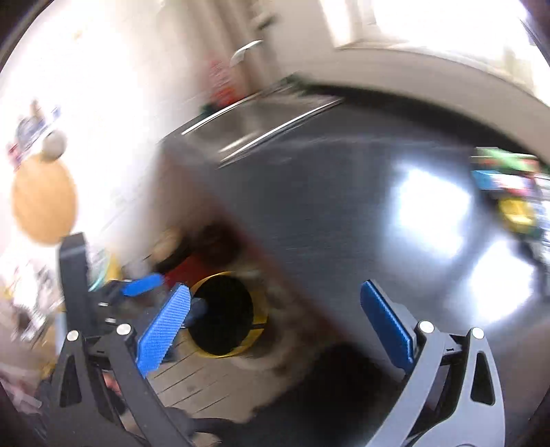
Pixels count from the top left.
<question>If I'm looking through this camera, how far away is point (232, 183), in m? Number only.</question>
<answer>0.386</answer>
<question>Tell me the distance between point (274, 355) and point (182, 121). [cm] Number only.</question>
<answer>109.4</answer>
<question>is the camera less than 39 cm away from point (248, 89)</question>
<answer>Nope.</answer>
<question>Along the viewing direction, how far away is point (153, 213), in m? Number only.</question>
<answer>1.032</answer>
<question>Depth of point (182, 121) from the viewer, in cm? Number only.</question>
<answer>88.0</answer>
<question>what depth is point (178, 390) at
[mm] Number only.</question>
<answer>768</answer>
